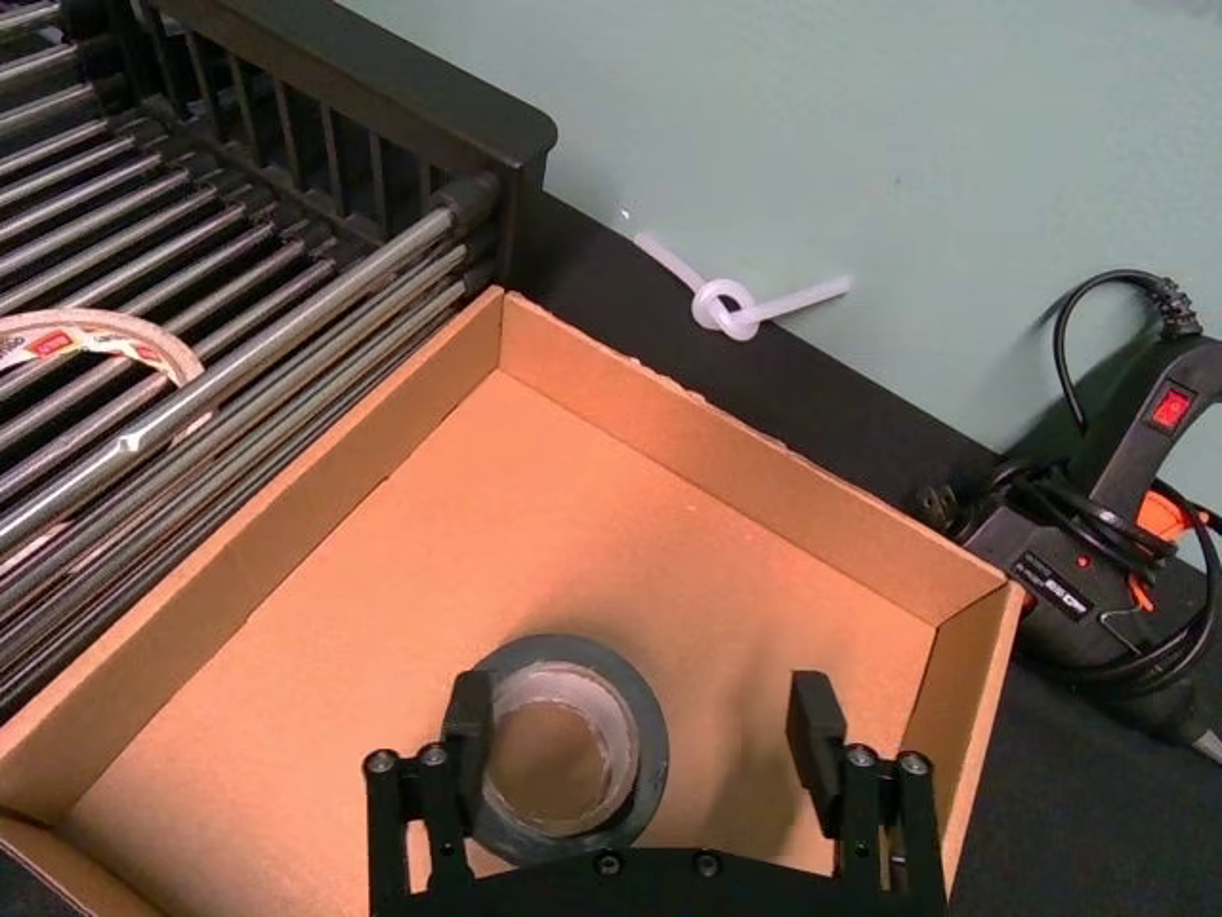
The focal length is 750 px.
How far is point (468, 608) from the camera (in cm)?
23.8
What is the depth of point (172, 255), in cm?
28.9
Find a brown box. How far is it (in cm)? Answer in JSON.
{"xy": [524, 486], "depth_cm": 26.7}
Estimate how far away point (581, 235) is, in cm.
34.7
